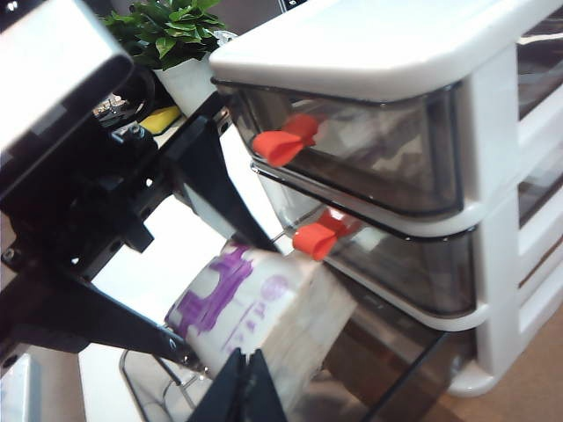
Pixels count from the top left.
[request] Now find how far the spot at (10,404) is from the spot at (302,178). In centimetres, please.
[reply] Close to 41.4 centimetres.
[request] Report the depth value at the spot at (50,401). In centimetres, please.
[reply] The spot at (50,401) sits about 39.0 centimetres away.
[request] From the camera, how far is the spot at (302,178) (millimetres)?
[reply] About 182 millimetres.
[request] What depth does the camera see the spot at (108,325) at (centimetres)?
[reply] It's 16.4 centimetres away.
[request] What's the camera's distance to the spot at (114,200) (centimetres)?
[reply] The spot at (114,200) sits about 18.3 centimetres away.
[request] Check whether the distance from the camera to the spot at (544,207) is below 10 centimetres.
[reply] No
